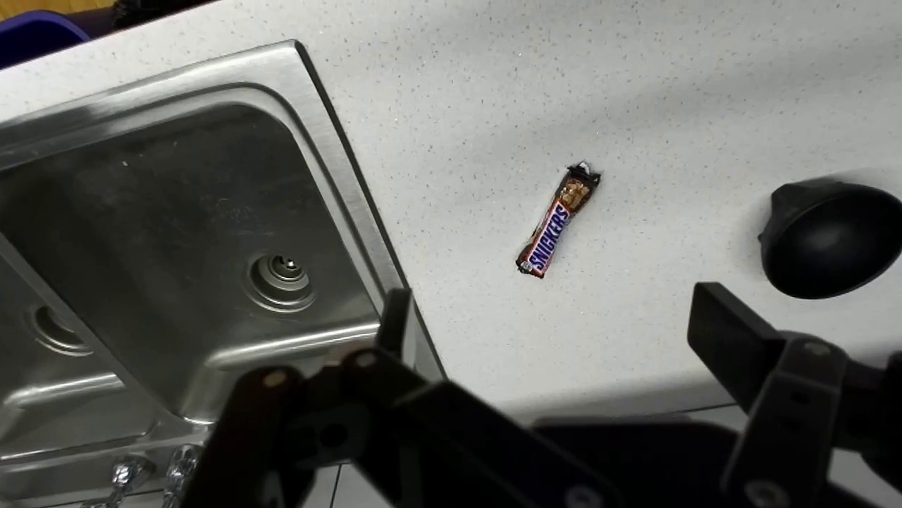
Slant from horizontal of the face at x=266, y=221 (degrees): 2 degrees
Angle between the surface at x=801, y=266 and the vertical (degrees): 52 degrees
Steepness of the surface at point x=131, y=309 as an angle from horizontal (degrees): 83 degrees
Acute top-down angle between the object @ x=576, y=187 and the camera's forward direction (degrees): 22 degrees
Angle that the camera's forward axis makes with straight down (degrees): 36 degrees
